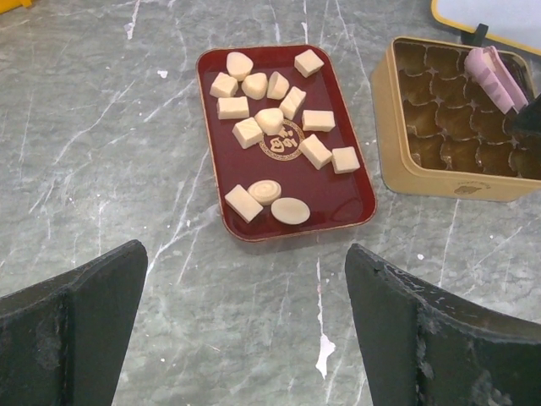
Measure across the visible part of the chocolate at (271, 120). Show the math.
Real size ≈ 3.1 cm
Endpoints: (261, 109), (280, 129)
Size in pixels = √((280 - 261)² + (129 - 109)²) = 28 px
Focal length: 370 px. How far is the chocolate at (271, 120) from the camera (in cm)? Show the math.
Depth = focal length × real size / size in pixels = 370 × 3.1 / 28 = 41.0 cm
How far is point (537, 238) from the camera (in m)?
0.431
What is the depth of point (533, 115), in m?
0.352
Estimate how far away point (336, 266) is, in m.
0.382
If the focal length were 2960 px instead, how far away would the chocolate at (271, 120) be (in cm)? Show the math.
Depth = focal length × real size / size in pixels = 2960 × 3.1 / 28 = 327.7 cm
